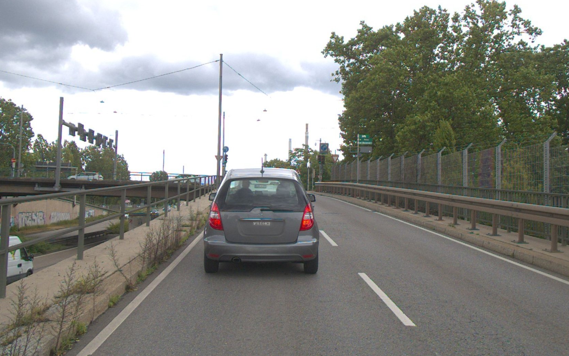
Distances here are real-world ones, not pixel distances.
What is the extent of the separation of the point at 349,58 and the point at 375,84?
10426 mm

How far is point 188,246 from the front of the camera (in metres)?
11.3

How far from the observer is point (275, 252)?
309 inches

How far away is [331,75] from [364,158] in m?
8.02

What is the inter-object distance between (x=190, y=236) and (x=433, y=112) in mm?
22793

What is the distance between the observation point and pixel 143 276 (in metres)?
7.68

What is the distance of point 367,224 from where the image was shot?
1662 centimetres

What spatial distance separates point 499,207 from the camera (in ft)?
41.8

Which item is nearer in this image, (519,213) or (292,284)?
(292,284)

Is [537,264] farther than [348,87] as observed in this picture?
No

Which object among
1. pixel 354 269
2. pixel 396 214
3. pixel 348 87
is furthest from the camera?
pixel 348 87

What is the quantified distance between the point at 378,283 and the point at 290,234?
1398mm

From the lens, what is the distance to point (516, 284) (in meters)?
7.91

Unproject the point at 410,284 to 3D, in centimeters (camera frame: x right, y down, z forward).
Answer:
(178, 143, 783)

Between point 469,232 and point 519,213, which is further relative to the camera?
point 469,232

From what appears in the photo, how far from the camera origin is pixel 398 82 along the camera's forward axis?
3430 cm

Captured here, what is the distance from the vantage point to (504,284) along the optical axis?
7.87 meters

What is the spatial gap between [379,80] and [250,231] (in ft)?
90.5

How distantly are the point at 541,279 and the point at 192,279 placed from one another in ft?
17.3

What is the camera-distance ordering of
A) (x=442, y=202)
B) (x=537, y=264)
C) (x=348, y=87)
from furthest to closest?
(x=348, y=87) → (x=442, y=202) → (x=537, y=264)

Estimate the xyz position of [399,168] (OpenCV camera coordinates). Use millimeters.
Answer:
(5285, -436, 25535)

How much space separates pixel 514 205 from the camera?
39.2 ft

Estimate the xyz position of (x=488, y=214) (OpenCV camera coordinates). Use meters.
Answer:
(5.60, 0.96, 15.21)
